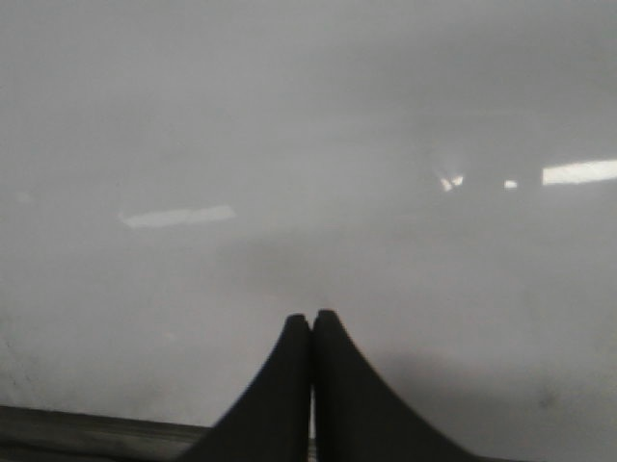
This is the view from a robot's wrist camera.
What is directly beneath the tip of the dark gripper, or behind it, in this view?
A smooth, pale grey surface is behind the tip of the gripper.
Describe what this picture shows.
A blurry close view of a plain, shiny, pale grey surface with a few bright reflections, a dark strip along the bottom edge, and a black pointed gripper at the bottom centre.
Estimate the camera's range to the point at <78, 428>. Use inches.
10 in
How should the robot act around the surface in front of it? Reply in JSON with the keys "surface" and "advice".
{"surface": "smooth, shiny, pale grey", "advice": "Move slowly and touch it lightly so the gripper tip does not scratch it."}
